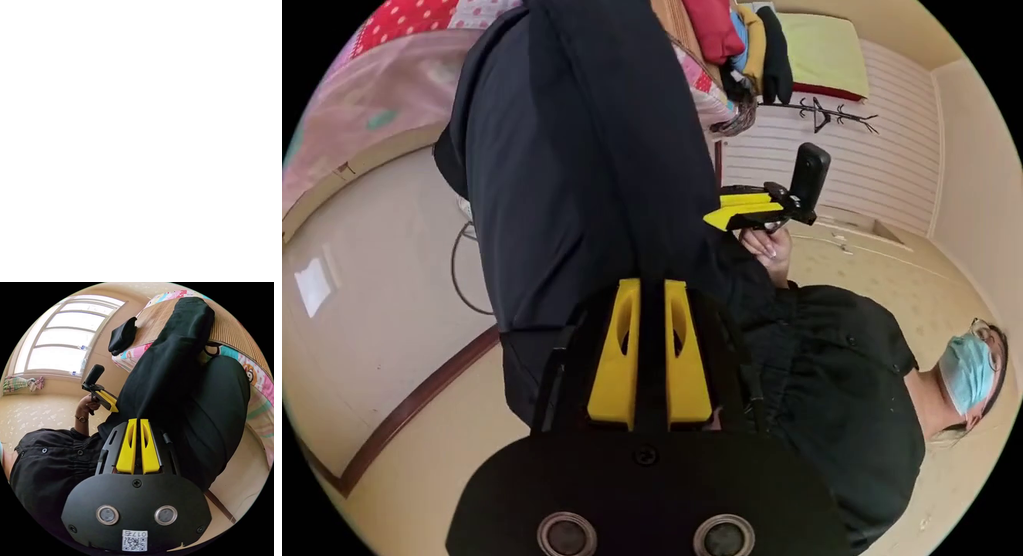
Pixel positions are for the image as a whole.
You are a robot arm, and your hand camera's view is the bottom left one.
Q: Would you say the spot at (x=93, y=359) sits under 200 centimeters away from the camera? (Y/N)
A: Y
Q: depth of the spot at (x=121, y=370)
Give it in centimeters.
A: around 121.6 centimeters
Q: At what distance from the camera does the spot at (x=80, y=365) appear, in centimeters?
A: around 92.9 centimeters
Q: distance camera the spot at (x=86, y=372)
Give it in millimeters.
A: around 978 millimeters
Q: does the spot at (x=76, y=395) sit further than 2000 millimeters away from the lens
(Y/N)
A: N
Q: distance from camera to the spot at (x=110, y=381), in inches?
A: around 49.6 inches
